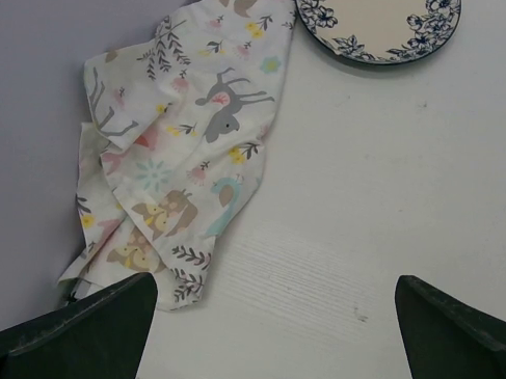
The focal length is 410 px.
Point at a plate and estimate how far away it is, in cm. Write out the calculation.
Location: (370, 20)
Endpoints: (302, 21), (458, 21)
Span in pixels = 458 - 302 = 156 px
True span ≈ 19.8 cm
Distance from the camera = focal length · true span / span in pixels = 410 · 19.8 / 156 = 52.0 cm
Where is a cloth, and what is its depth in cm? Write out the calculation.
Location: (183, 103)
Endpoints: (93, 119), (264, 150)
Span in pixels = √((264 - 93)² + (150 - 119)²) = 174 px
True span ≈ 18.4 cm
Distance from the camera = focal length · true span / span in pixels = 410 · 18.4 / 174 = 43.4 cm
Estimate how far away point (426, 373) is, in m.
0.117
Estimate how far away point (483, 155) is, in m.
0.480
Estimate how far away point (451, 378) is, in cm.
9.8
